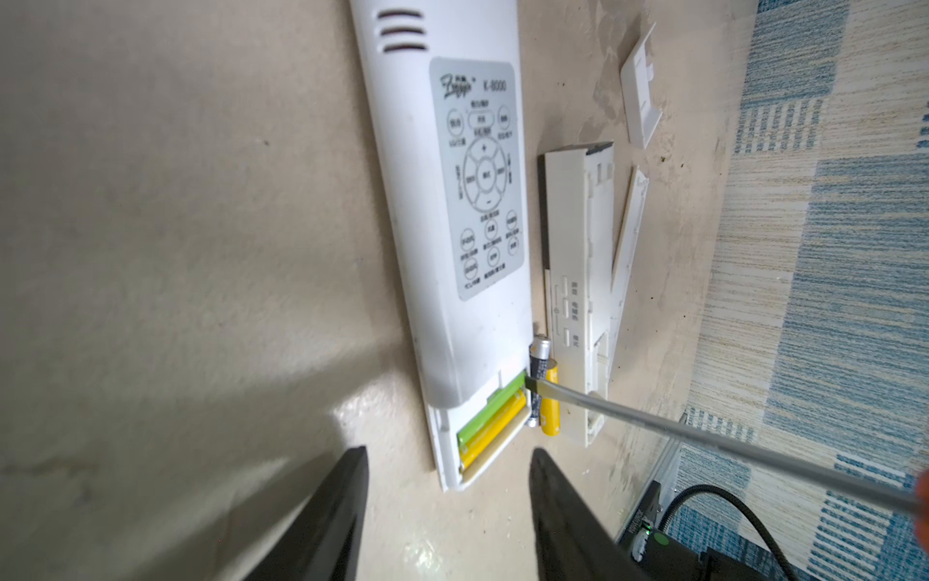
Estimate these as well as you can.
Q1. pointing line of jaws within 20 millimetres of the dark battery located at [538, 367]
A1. nope

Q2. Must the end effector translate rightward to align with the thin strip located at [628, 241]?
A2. yep

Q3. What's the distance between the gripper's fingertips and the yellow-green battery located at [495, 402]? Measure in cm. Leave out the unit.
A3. 3.8

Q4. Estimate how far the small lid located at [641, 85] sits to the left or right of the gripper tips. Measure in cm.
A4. right: 12.6

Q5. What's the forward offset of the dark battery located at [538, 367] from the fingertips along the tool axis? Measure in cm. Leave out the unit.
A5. 6.1

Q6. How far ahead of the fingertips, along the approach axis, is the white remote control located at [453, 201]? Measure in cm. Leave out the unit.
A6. 2.6

